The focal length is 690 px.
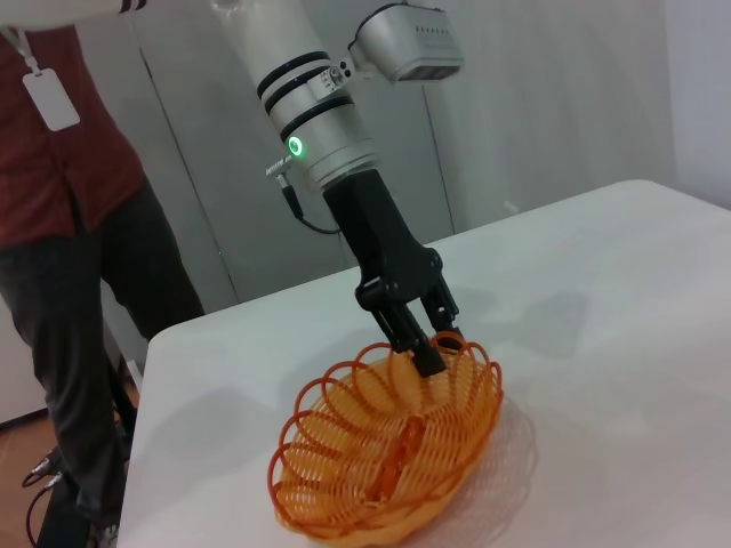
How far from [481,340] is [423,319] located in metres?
0.076

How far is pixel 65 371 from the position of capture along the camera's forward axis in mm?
1302

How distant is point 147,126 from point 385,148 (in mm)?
701

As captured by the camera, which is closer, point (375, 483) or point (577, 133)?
point (375, 483)

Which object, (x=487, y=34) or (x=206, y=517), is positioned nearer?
(x=206, y=517)

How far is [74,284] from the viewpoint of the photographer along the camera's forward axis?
1.233 metres

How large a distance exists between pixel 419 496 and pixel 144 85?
1712mm

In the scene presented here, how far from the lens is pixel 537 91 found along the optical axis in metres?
1.196

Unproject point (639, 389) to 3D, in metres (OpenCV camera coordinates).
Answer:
(0.187, 0.080, 0.491)

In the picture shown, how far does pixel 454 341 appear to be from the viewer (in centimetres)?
52.5

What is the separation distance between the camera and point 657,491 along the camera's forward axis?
405 mm

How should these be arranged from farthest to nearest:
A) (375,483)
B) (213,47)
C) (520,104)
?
1. (213,47)
2. (520,104)
3. (375,483)

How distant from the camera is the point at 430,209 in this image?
7.497ft

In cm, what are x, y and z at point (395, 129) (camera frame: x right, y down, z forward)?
(7.0, -45.2, 213.3)

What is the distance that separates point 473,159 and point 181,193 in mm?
849

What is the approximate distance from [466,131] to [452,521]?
143.1 centimetres

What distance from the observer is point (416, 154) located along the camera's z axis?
2.187m

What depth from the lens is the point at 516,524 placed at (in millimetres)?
405

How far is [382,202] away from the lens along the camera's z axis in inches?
18.36

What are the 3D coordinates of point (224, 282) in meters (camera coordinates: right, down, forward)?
(-0.462, 0.020, 2.154)

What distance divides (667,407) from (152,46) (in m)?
1.697

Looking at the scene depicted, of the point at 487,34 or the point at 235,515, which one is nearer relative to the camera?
the point at 235,515

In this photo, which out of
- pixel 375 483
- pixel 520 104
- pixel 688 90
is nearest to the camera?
pixel 375 483
